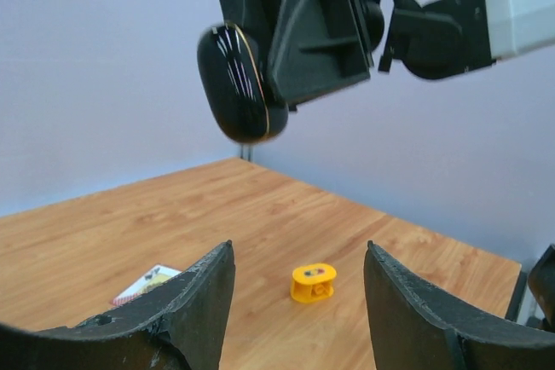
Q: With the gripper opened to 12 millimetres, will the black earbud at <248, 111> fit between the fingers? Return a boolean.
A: False
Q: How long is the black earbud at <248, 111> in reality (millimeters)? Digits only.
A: 51
